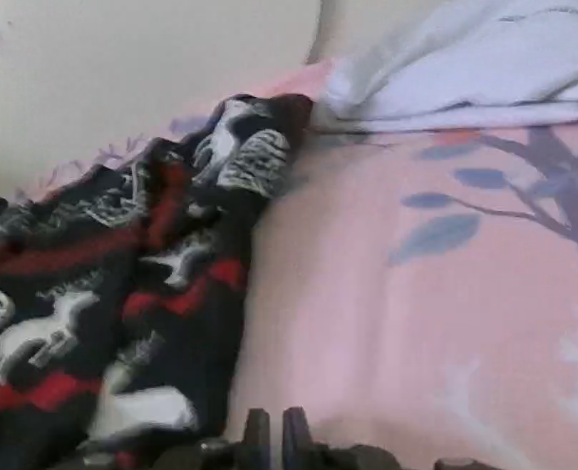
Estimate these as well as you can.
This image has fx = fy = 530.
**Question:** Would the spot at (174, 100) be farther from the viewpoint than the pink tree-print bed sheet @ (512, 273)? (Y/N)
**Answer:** Y

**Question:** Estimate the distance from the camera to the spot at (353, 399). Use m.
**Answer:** Around 0.157 m

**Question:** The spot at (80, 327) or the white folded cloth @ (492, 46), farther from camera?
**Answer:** The white folded cloth @ (492, 46)

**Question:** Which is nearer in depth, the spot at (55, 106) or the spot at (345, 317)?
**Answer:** The spot at (345, 317)

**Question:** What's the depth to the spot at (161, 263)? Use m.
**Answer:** Around 0.263 m

